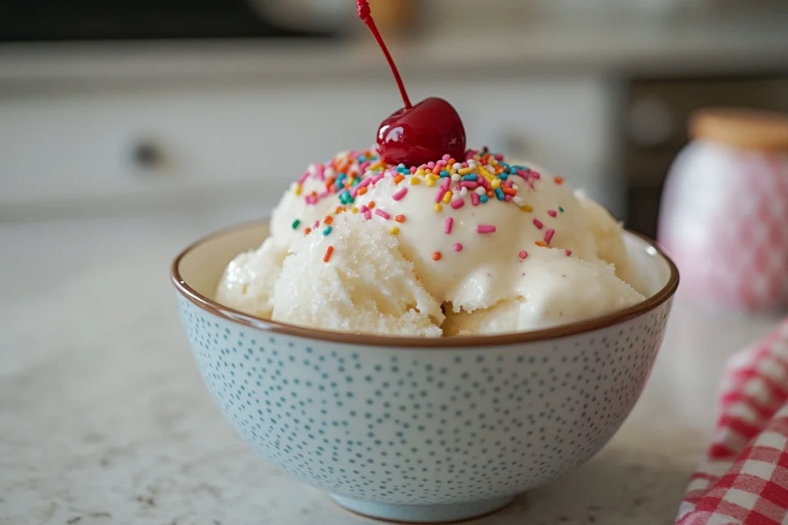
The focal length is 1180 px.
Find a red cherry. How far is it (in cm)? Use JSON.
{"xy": [422, 134], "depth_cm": 31.3}
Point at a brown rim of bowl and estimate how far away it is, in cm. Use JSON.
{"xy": [415, 342], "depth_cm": 25.7}
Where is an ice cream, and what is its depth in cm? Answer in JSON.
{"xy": [431, 250], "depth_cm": 29.1}
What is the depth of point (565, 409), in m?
0.273
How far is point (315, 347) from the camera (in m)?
0.262
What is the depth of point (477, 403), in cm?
26.4
